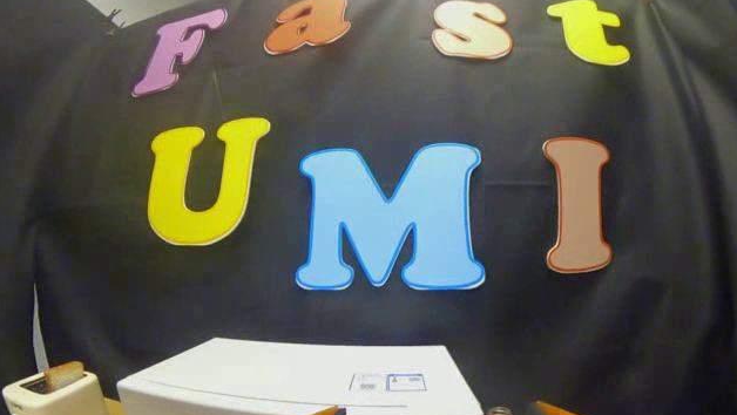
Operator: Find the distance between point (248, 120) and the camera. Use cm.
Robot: The camera is 80.8 cm from point (248, 120).
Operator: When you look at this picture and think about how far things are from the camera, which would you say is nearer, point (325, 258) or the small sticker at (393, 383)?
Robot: That would be the small sticker at (393, 383).
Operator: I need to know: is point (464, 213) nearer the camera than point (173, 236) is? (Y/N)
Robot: Y
